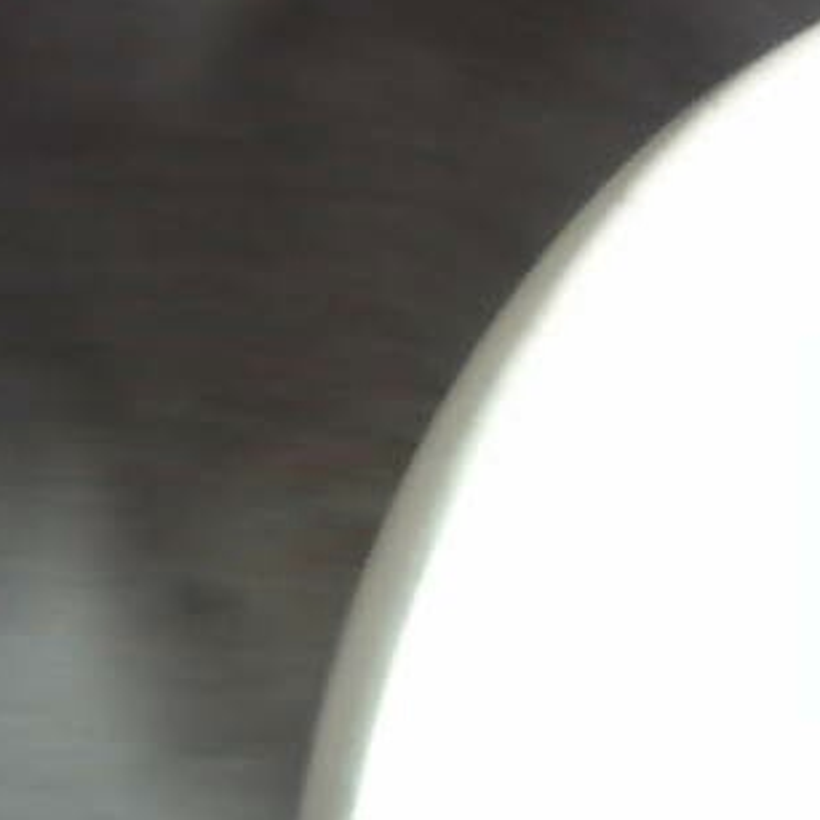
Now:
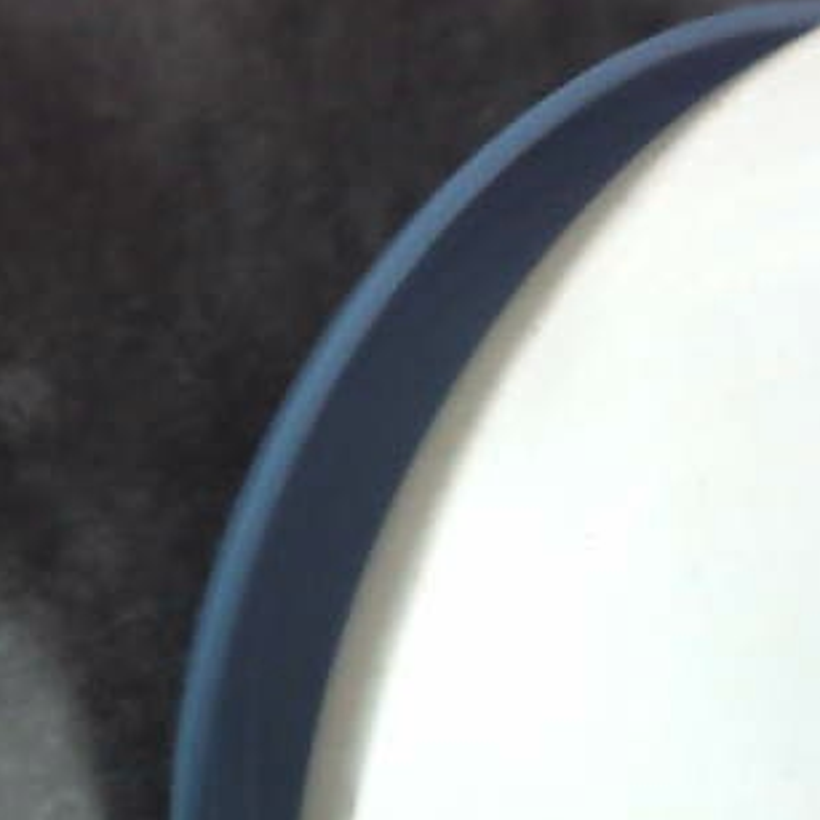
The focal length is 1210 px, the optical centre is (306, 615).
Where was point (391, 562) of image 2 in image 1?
moved
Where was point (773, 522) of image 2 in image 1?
out of view
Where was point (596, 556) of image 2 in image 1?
out of view
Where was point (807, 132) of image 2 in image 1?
out of view
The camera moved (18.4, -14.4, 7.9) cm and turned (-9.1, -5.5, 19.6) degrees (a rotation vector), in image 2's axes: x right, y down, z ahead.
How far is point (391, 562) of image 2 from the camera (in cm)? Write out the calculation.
In image 1: it moved, so can't triangulate
Depth by eye ≈ 9.1 cm
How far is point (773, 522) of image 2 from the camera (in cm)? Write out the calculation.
In image 1: out of view, so can't triangulate
Depth by eye ≈ 15.6 cm
